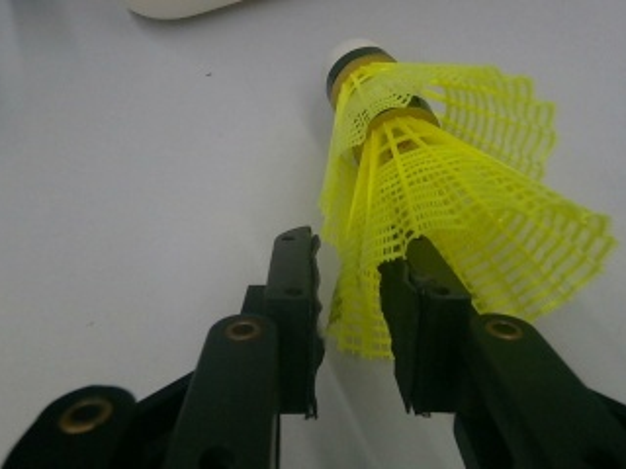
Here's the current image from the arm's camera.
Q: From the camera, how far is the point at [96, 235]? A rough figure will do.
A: 14 cm.
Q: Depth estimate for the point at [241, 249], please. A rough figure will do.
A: 14 cm.
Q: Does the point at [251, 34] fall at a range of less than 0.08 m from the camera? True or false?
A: False.
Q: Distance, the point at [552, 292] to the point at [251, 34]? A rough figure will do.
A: 16 cm.
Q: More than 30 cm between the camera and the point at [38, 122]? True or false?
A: False.
